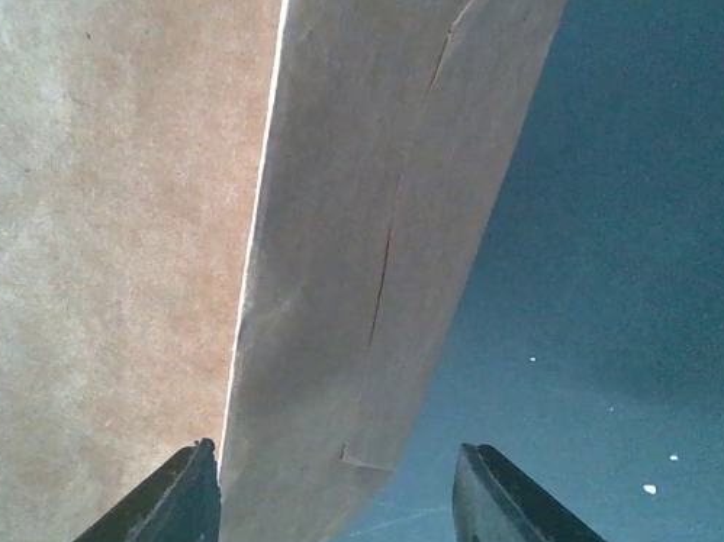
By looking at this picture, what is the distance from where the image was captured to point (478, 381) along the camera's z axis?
0.33m

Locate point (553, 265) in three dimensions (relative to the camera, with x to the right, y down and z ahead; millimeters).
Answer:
(102, -3, 312)

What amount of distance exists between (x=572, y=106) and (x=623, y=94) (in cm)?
2.7

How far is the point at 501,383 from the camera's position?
32.0 cm

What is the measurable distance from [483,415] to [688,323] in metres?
0.11

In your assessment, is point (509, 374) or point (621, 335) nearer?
point (621, 335)

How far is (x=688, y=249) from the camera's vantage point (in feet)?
0.87

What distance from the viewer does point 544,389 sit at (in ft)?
0.99

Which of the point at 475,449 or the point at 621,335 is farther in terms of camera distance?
the point at 621,335

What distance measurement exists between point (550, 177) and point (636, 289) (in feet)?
0.26

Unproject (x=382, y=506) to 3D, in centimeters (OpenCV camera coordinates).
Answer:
(1.3, 15.0, 36.1)

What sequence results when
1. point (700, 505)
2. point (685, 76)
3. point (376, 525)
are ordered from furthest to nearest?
point (376, 525), point (685, 76), point (700, 505)

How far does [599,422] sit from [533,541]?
9.32 inches

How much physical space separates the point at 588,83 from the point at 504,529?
304 millimetres

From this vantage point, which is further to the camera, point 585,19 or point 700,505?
point 585,19

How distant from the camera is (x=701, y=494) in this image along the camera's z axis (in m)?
0.24

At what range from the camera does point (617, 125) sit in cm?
30.2

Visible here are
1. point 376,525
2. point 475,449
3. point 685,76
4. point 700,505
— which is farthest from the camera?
point 376,525

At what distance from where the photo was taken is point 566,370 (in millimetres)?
294

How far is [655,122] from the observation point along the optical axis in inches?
11.36

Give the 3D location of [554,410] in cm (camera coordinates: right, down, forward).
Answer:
(9.8, 7.1, 29.4)

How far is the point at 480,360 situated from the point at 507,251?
2.54 inches

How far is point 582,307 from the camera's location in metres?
0.30
